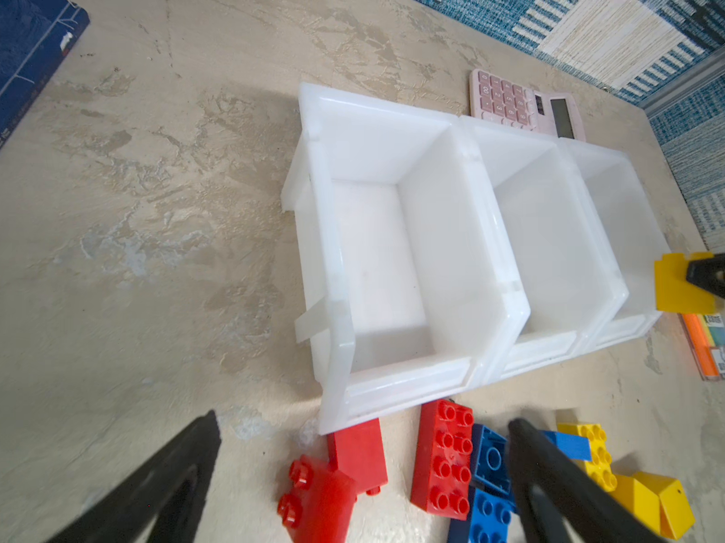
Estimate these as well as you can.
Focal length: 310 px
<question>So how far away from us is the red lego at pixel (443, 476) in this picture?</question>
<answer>In this image, the depth of the red lego at pixel (443, 476) is roughly 19.8 cm.</answer>
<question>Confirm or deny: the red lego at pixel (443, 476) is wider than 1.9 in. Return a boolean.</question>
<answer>False</answer>
